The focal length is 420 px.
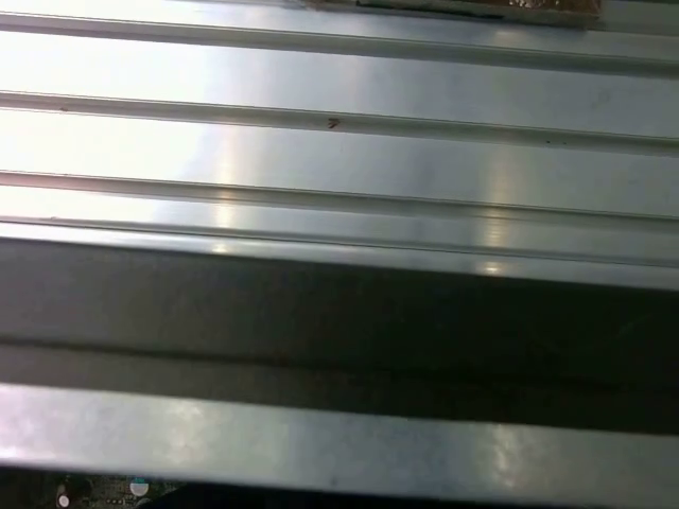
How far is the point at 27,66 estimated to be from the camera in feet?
0.683

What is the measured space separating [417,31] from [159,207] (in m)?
0.160

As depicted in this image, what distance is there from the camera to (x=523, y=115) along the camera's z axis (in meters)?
0.213

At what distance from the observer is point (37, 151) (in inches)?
8.18

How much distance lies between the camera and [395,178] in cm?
21.3

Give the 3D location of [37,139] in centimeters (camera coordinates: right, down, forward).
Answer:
(-15.1, -6.0, 20.8)

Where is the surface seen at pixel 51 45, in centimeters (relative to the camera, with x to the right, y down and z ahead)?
(-14.6, -10.9, 21.0)

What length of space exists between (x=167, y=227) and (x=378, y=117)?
0.397ft

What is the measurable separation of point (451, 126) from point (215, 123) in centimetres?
12.0

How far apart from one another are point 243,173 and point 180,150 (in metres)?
0.034

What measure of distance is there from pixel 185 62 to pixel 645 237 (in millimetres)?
251

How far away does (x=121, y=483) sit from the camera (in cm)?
18.3

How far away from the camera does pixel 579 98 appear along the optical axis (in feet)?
0.697

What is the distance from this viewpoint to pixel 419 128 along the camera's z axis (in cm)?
21.4

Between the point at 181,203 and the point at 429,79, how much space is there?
0.463 feet

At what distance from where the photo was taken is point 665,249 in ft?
0.687

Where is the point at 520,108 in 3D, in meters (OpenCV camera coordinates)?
(0.092, -0.077, 0.213)

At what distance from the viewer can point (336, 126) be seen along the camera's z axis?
21.6cm
